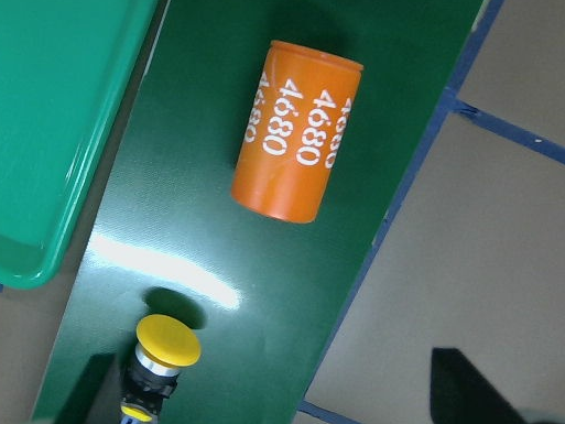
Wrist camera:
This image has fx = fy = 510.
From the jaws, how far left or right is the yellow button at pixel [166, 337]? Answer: 50 mm left
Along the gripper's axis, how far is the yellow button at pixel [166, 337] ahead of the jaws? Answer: 124 mm
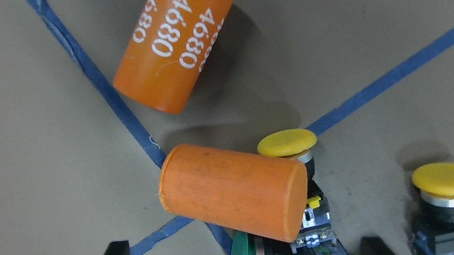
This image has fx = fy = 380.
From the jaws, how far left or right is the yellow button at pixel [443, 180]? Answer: 141 mm right
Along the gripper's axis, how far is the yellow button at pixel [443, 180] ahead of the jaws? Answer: 93 mm
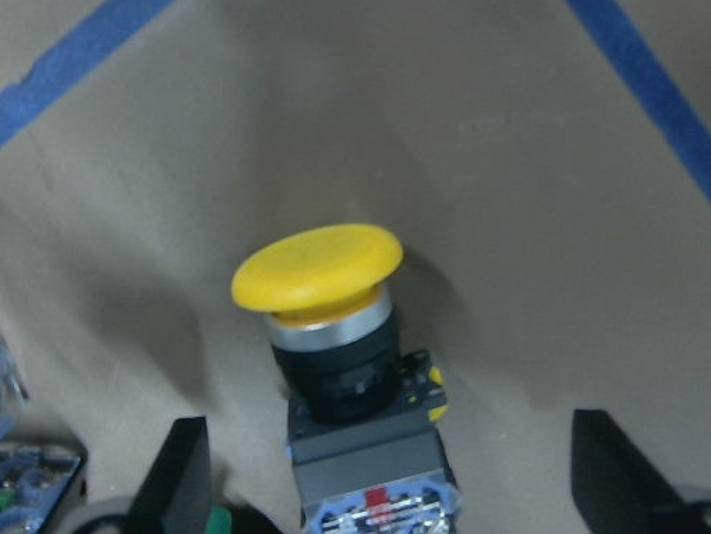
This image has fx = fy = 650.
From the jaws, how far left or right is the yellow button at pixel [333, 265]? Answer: 13 mm left
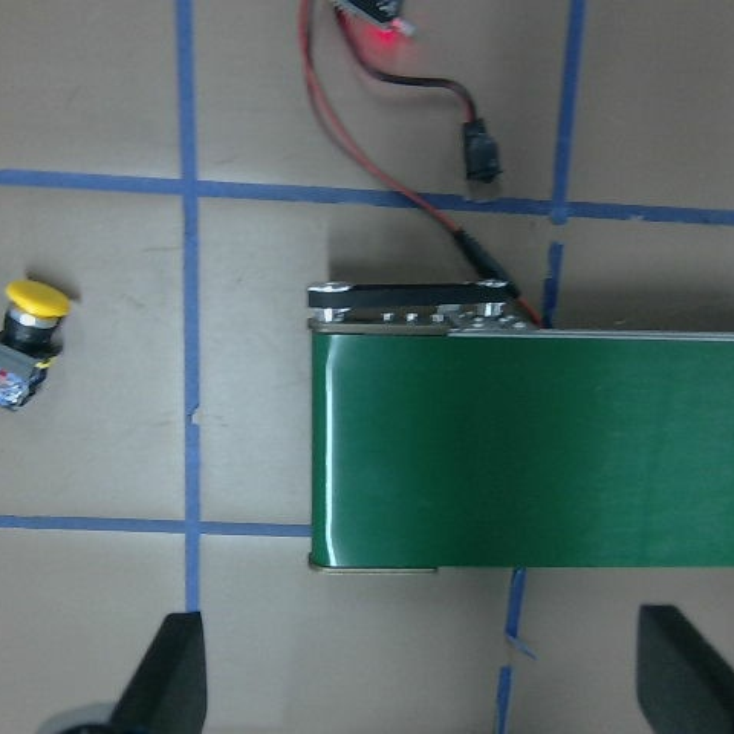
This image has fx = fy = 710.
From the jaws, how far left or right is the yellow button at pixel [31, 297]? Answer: 219 mm left
